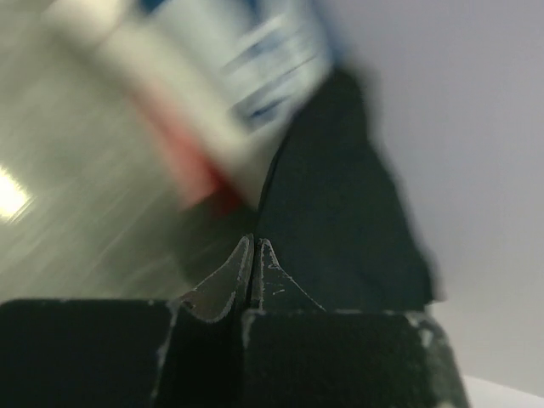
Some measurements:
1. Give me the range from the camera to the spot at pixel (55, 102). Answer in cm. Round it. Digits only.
26
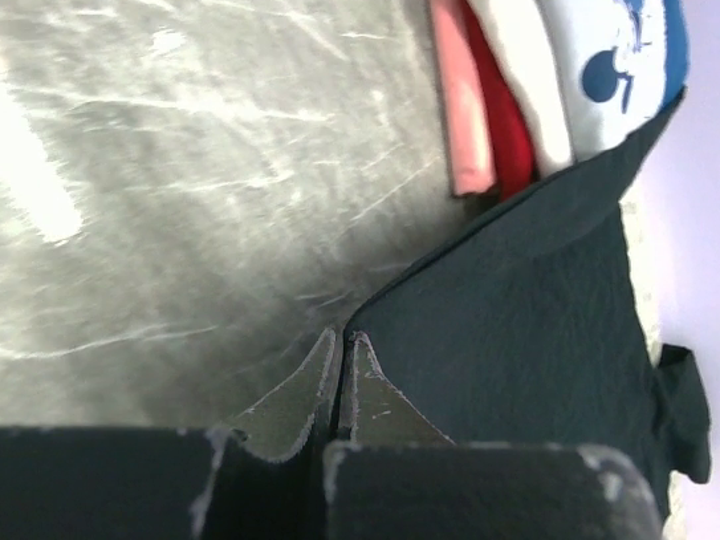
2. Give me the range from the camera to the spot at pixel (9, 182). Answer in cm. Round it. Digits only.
20
